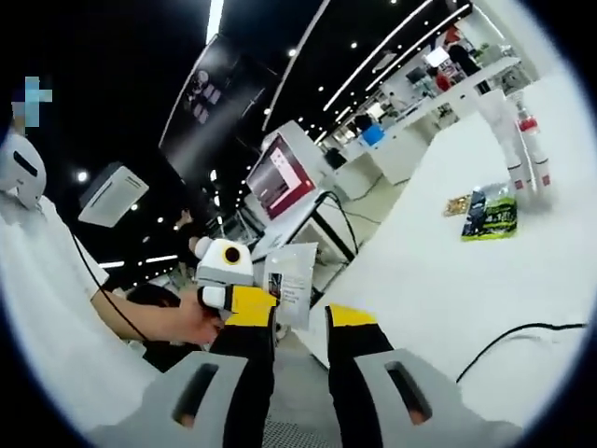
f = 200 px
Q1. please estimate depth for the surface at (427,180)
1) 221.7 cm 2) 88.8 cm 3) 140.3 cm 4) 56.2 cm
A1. 4

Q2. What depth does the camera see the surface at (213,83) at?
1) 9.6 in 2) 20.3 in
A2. 2

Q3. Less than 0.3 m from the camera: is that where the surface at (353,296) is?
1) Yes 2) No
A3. 2

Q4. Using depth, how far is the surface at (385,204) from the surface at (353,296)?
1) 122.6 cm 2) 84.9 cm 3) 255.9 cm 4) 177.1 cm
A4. 3

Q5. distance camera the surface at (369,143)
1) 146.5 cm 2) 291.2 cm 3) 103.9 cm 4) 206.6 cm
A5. 2

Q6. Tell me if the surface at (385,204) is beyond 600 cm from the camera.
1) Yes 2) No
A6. 2

